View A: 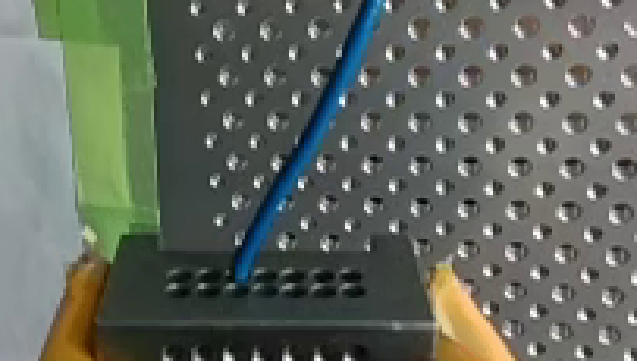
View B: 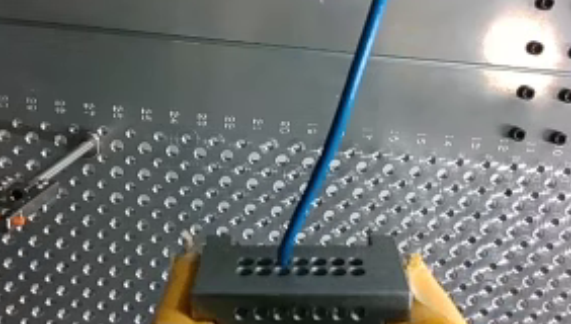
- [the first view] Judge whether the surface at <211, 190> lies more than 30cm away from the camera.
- Yes
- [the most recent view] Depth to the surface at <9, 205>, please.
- The camera is 30.5cm from the surface at <9, 205>.
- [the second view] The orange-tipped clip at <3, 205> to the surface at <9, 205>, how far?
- 0.4cm
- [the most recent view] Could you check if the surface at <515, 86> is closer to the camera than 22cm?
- No
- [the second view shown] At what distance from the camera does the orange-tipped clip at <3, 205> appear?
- Looks like 30.6cm.
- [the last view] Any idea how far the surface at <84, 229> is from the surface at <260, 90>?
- Close to 17.1cm.
